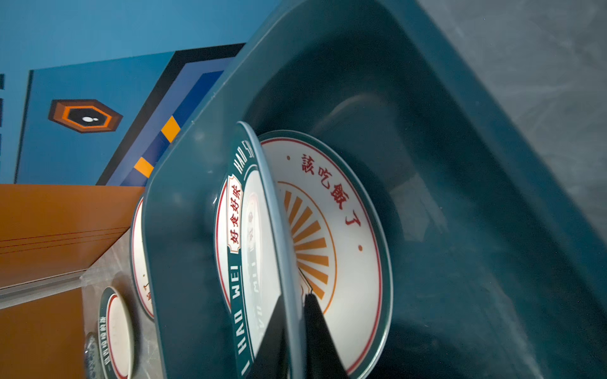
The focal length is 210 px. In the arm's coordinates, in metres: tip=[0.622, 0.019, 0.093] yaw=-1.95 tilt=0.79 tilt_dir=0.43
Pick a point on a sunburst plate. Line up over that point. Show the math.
Sunburst plate: pixel (345, 230)
Where the gripper would land: (341, 270)
Gap right in the image: about 0.003 m
Gap up in the image: about 0.025 m
Image right, in the arm's axes = (cos(yaw), sin(yaw)) = (cos(-1.95), sin(-1.95)) = (-0.370, -0.929)
Image up, in the arm's axes = (-sin(yaw), cos(yaw)) = (0.929, -0.370)
Move = gap right * image right + gap up * image up = 0.003 * (-0.370, -0.929) + 0.025 * (0.929, -0.370) = (0.022, -0.012) m
New position = tip + move = (0.622, 0.019) + (0.022, -0.012) = (0.644, 0.007) m
Length of the move = sqrt(0.022^2 + (-0.012)^2) = 0.025 m
Already lined up (within 0.02 m)? 0.025 >= 0.02, so no
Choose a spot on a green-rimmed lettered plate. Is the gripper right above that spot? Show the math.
Green-rimmed lettered plate: pixel (253, 230)
Where the gripper would land: (341, 270)
Gap right in the image: about -0.057 m
Gap up in the image: about 0.022 m
Image right, in the arm's axes = (cos(yaw), sin(yaw)) = (cos(-1.95), sin(-1.95)) = (-0.370, -0.929)
Image up, in the arm's axes = (-sin(yaw), cos(yaw)) = (0.929, -0.370)
Move = gap right * image right + gap up * image up = -0.057 * (-0.370, -0.929) + 0.022 * (0.929, -0.370) = (0.042, 0.045) m
New position = tip + move = (0.622, 0.019) + (0.042, 0.045) = (0.664, 0.064) m
Length of the move = sqrt(0.042^2 + 0.045^2) = 0.062 m
Lined up (within 0.02 m)? 0.062 >= 0.02, so no
